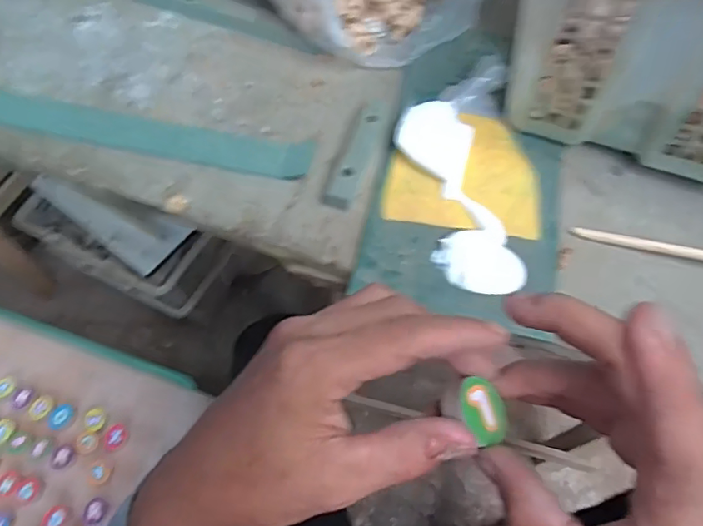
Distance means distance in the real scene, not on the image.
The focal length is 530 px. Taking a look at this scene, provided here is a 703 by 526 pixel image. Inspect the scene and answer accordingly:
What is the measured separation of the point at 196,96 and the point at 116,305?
90.5 cm

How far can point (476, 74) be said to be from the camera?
451mm

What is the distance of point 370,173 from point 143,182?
182mm

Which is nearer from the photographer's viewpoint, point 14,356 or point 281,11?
point 281,11

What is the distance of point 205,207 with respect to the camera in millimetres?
409

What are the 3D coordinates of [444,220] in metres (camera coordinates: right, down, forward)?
(0.072, -0.033, 0.405)

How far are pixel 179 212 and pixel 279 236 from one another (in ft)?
0.265

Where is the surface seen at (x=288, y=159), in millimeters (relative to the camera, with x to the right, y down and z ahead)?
(-52, -86, 430)

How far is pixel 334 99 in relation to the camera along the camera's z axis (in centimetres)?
46.0

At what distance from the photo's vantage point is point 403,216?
0.407 metres

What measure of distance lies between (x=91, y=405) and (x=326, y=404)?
2.324ft

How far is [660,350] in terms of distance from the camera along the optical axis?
0.137 m

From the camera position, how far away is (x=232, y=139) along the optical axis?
17.25 inches

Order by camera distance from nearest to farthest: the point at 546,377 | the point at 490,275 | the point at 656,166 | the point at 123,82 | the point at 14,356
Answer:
1. the point at 546,377
2. the point at 490,275
3. the point at 656,166
4. the point at 123,82
5. the point at 14,356

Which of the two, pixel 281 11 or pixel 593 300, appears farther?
pixel 281 11

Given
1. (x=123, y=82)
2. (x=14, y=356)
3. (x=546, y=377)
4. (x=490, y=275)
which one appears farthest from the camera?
(x=14, y=356)

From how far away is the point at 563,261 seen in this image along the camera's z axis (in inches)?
15.44

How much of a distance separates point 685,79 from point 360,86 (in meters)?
0.250

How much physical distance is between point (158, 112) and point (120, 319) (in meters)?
0.910

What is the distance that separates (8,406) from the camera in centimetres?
75.9

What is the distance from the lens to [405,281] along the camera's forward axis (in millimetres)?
375

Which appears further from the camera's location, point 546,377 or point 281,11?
point 281,11

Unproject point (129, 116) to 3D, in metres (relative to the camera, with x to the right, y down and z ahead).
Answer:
(-0.190, -0.126, 0.447)
